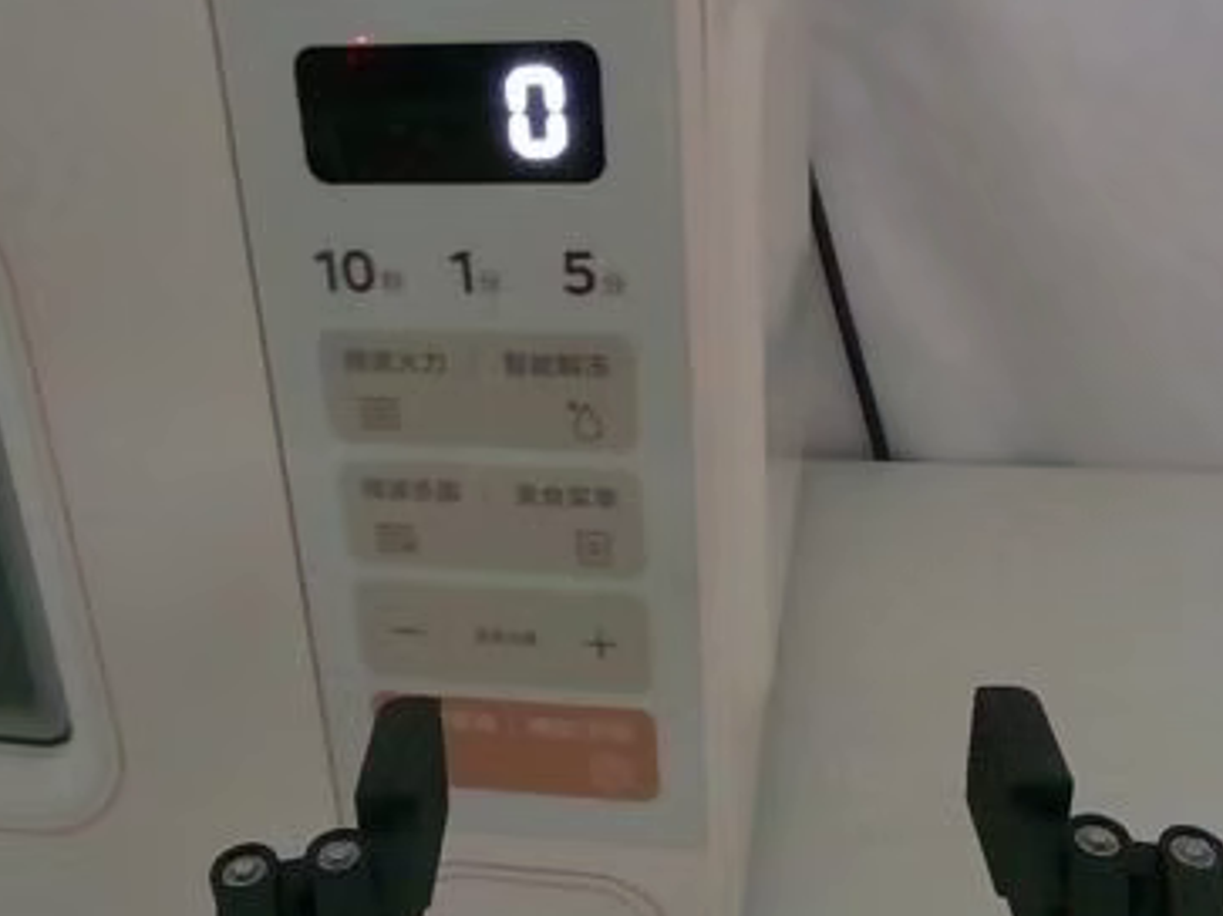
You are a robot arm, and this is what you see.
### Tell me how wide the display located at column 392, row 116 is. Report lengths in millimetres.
Approximately 23 millimetres.

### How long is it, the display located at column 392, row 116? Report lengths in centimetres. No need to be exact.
Approximately 5 centimetres.

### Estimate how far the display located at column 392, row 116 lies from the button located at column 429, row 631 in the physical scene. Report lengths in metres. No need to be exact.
Approximately 0.10 metres.

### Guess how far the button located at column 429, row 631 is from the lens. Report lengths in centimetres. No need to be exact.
Approximately 26 centimetres.

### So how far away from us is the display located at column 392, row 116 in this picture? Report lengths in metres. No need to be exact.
Approximately 0.22 metres.

